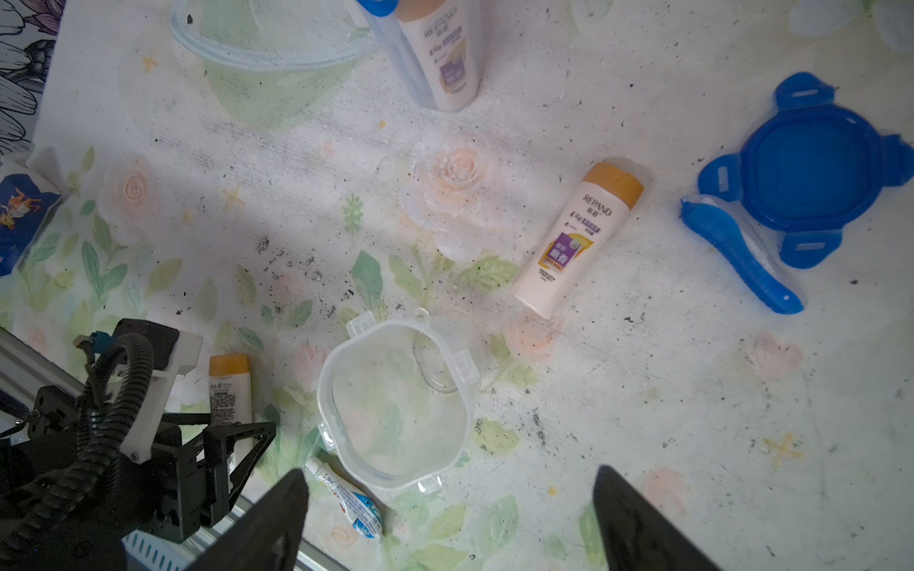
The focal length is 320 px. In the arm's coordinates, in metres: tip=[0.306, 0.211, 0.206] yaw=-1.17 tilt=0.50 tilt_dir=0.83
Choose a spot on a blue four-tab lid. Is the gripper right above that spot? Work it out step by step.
Blue four-tab lid: at (811, 168)
Going straight down, the gripper lands at: (498, 356)
Error right in the image ≈ 0.223 m
Error up in the image ≈ 0.140 m
Image right, in the arm's axes = (cos(yaw), sin(yaw)) = (cos(-1.17), sin(-1.17)) = (0.390, -0.921)
Image up, in the arm's axes = (-sin(yaw), cos(yaw)) = (0.921, 0.390)
Move = error right × image right + error up × image up = 0.223 × (0.390, -0.921) + 0.140 × (0.921, 0.390) = (0.216, -0.151) m
Goal = tip + move = (0.306, 0.211) + (0.216, -0.151) = (0.522, 0.060) m
Length of the move = √(0.216² + (-0.151)²) = 0.264 m
Lined up (within 0.02 m)? 0.264 ≥ 0.02, so no
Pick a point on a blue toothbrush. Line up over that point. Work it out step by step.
Blue toothbrush: at (741, 258)
Going straight down, the gripper lands at: (498, 356)
Error right in the image ≈ 0.178 m
Error up in the image ≈ 0.079 m
Image right, in the arm's axes = (cos(yaw), sin(yaw)) = (cos(-1.17), sin(-1.17)) = (0.390, -0.921)
Image up, in the arm's axes = (-sin(yaw), cos(yaw)) = (0.921, 0.390)
Move = error right × image right + error up × image up = 0.178 × (0.390, -0.921) + 0.079 × (0.921, 0.390) = (0.142, -0.133) m
Goal = tip + move = (0.306, 0.211) + (0.142, -0.133) = (0.448, 0.078) m
Length of the move = √(0.142² + (-0.133)²) = 0.195 m
Lined up before moving (within 0.02 m)? 0.195 ≥ 0.02, so no
